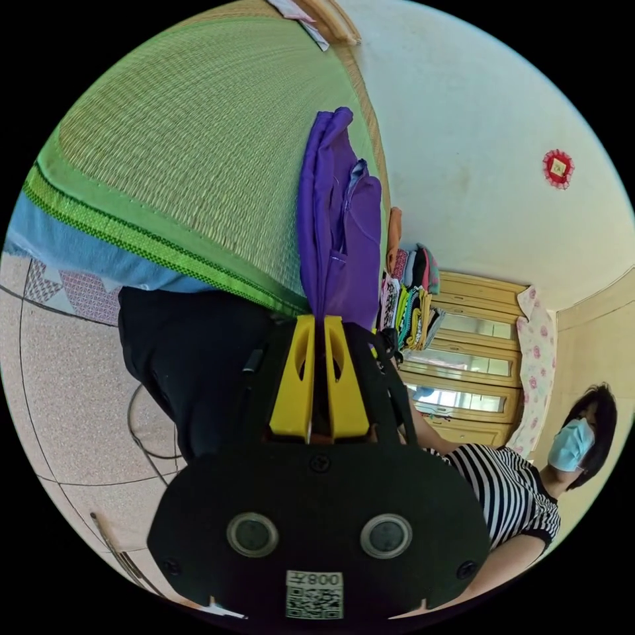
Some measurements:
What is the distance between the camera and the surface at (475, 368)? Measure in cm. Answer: Somewhere near 156 cm.
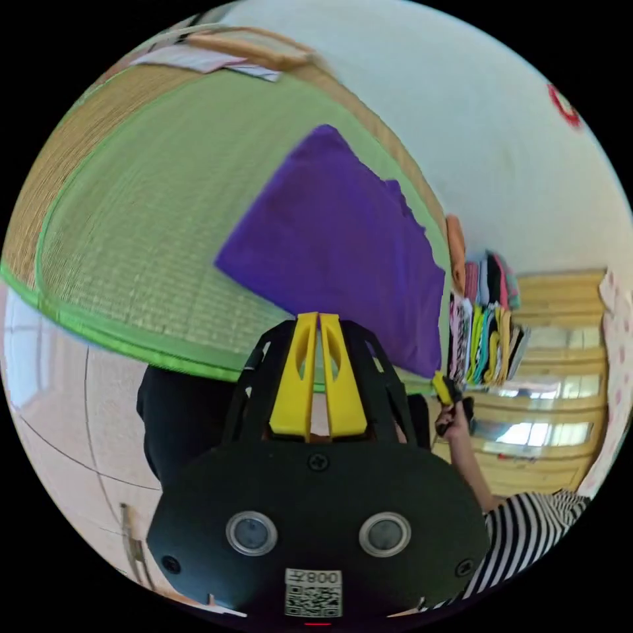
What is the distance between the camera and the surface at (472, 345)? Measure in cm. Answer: Somewhere near 72 cm.
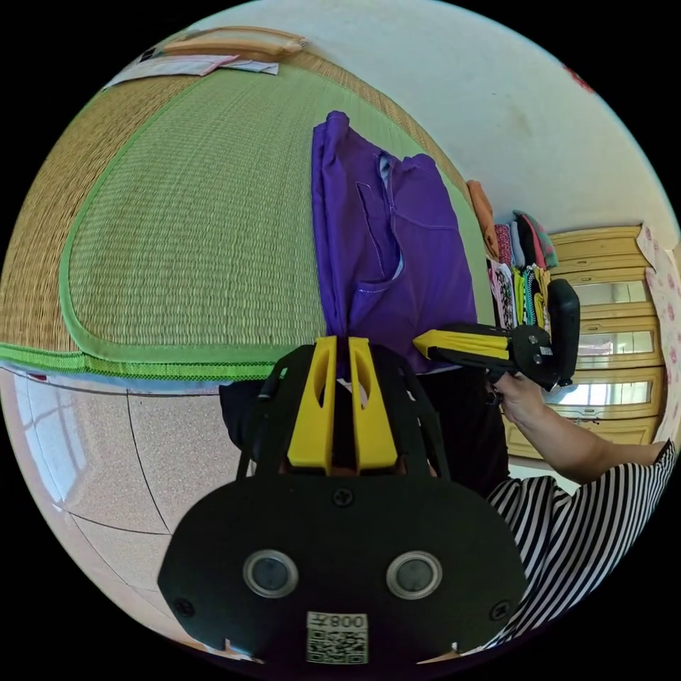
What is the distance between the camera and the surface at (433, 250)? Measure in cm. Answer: Somewhere near 33 cm.
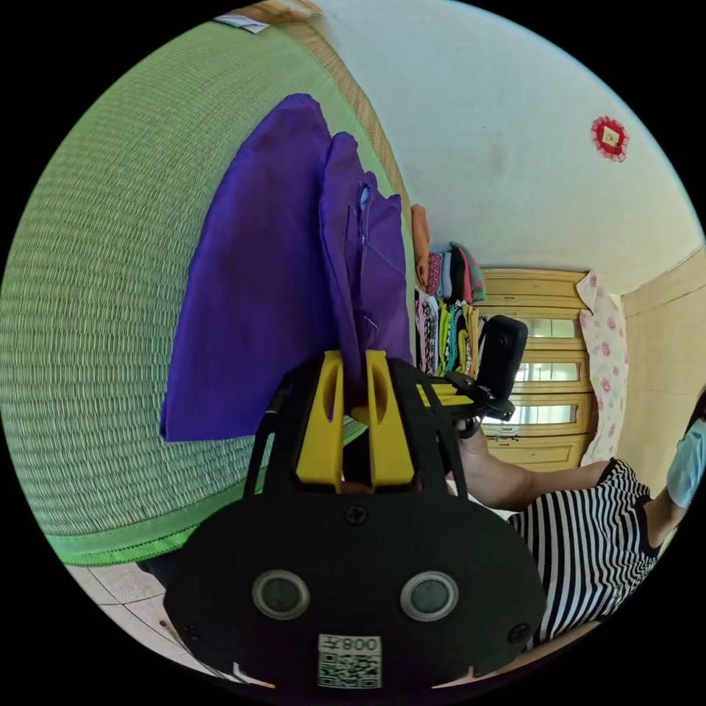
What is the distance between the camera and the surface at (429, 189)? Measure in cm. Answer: Somewhere near 89 cm.
